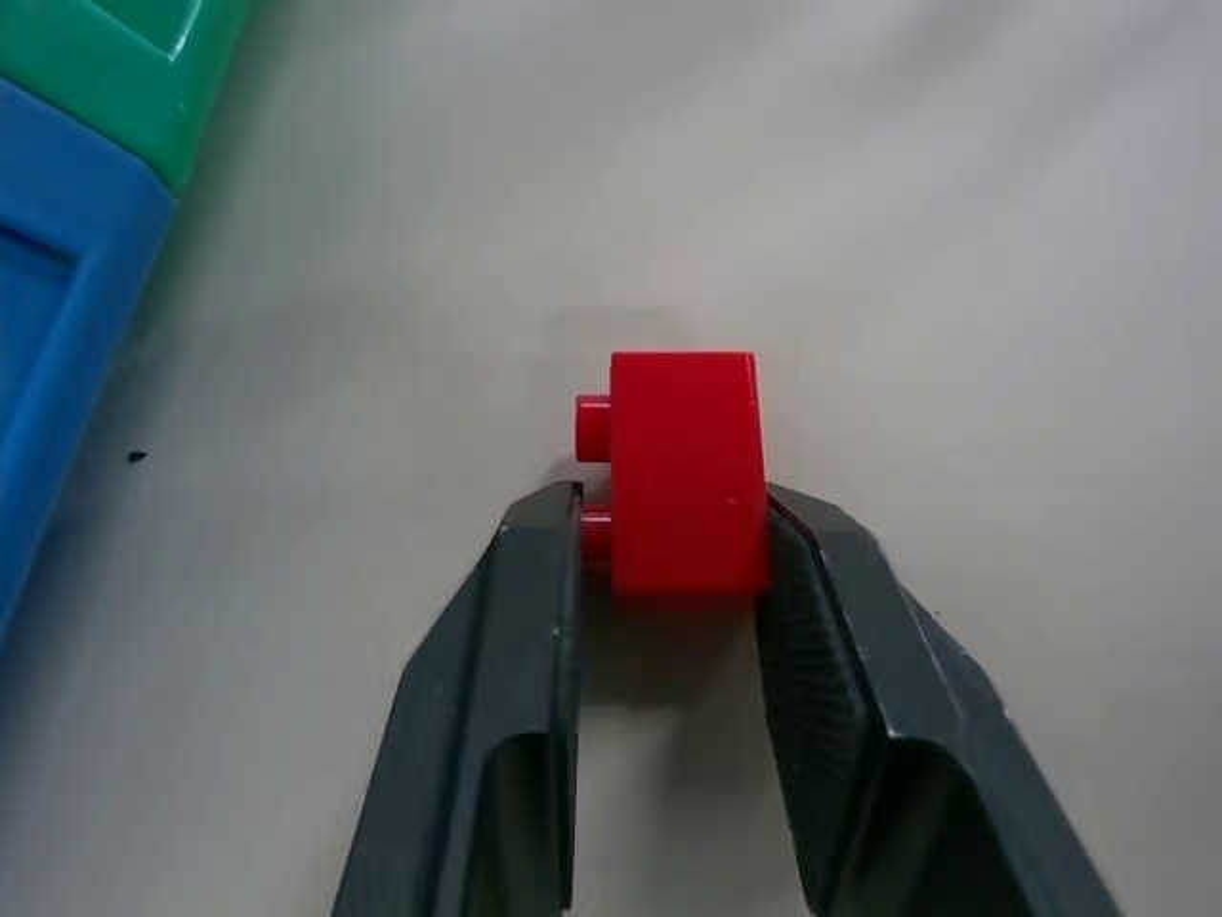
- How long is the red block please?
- 0.031 m.
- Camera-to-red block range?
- 0.088 m.
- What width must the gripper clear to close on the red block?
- 0.018 m.
